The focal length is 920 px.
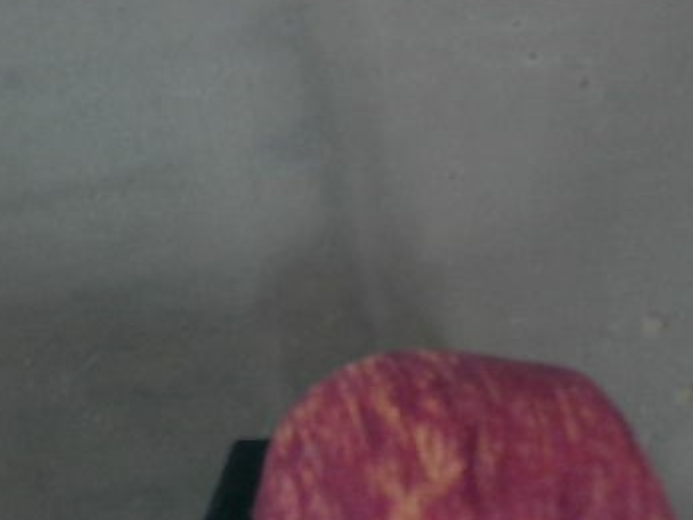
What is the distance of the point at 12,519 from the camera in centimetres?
16.5

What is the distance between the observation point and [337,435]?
0.387 feet

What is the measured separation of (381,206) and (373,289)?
14 millimetres

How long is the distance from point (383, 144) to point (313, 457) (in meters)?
0.054

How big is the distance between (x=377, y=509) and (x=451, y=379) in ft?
0.073

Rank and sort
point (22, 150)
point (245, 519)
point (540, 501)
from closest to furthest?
1. point (540, 501)
2. point (245, 519)
3. point (22, 150)

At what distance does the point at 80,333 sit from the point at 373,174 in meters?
0.056

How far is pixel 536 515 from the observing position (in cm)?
10.6

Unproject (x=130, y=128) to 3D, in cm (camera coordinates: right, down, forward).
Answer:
(-3.5, -2.1, 14.8)

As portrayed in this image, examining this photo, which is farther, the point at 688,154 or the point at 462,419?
the point at 688,154

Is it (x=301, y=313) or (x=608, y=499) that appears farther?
(x=301, y=313)

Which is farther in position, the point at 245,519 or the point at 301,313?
the point at 301,313

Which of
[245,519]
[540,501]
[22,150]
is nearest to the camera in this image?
[540,501]

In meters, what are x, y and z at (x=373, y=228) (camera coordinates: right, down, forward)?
(0.004, -0.005, 0.151)

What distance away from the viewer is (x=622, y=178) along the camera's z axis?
149 millimetres

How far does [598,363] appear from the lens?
156 mm

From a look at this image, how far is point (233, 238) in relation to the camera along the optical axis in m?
0.152

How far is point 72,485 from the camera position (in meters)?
0.163

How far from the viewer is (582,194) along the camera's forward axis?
149 mm

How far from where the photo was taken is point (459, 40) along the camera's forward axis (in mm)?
144

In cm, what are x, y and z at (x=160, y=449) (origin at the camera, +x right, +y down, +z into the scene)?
(-3.2, 3.2, 16.1)

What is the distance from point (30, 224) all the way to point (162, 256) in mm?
23

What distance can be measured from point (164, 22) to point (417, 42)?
1.59 inches
